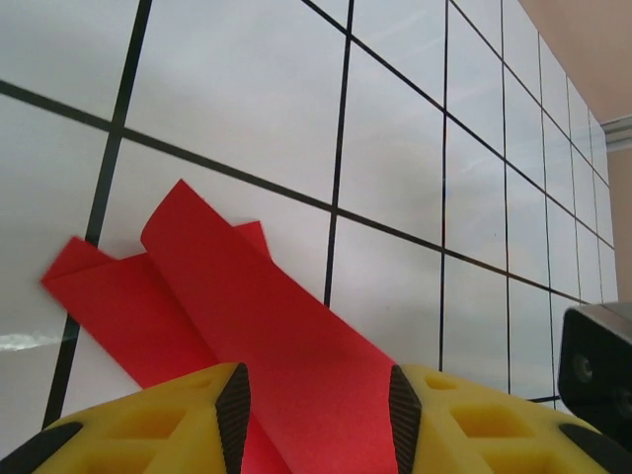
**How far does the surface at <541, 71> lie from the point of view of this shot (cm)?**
~43.8 cm

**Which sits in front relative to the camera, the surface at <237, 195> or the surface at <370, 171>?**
the surface at <237, 195>

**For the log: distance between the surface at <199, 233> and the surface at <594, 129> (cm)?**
~67.1 cm

